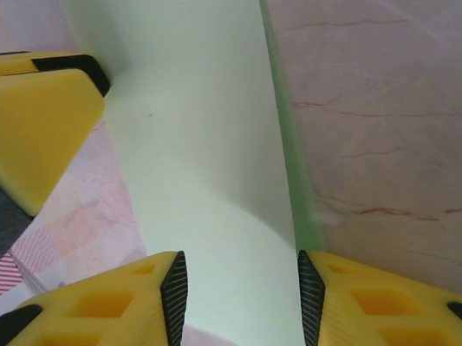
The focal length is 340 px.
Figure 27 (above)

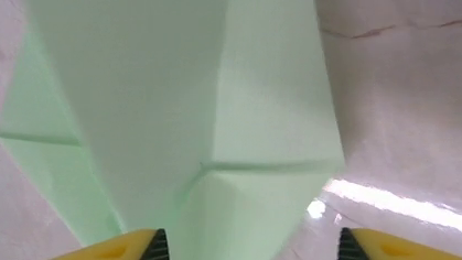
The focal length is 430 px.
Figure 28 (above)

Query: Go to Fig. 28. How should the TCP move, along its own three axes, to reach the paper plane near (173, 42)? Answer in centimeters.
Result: Left 2.4 centimeters, then up 2.6 centimeters, then forward 5.9 centimeters.
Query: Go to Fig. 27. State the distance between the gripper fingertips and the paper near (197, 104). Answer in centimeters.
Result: 4.9 centimeters.
